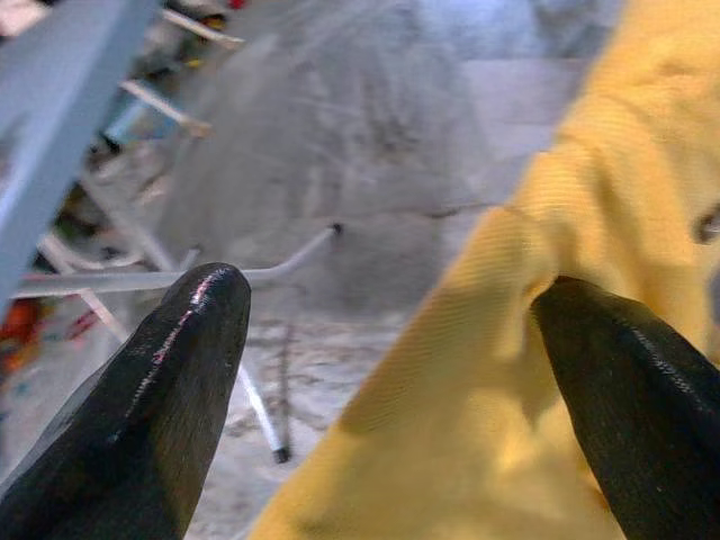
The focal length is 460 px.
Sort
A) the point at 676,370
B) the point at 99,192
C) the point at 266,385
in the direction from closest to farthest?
the point at 676,370 → the point at 99,192 → the point at 266,385

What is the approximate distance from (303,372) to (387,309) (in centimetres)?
24.5

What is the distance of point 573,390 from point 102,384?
0.258ft

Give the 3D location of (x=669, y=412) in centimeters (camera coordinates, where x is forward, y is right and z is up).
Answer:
(6.2, 4.1, -2.0)

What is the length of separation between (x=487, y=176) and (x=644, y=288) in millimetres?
979

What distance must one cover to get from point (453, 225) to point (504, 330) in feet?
3.13

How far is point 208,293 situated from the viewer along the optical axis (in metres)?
0.08

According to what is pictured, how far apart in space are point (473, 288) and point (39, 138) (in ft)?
2.24

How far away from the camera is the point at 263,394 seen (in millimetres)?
1071

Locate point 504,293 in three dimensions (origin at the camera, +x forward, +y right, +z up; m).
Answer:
(0.090, 0.027, -0.005)

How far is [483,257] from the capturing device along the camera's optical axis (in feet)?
0.31

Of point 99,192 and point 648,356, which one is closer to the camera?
point 648,356

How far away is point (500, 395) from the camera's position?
0.331 ft

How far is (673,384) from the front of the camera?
0.06 metres

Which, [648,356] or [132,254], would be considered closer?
[648,356]

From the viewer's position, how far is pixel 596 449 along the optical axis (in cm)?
7.9

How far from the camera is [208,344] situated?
7.5 cm

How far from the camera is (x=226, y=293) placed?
0.09 metres

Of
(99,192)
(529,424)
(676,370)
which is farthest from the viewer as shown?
(99,192)

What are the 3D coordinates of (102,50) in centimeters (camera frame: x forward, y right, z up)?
(65.4, -38.1, 31.4)

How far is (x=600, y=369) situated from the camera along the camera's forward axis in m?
0.08

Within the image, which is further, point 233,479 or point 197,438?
point 233,479

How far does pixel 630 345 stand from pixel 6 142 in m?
0.83
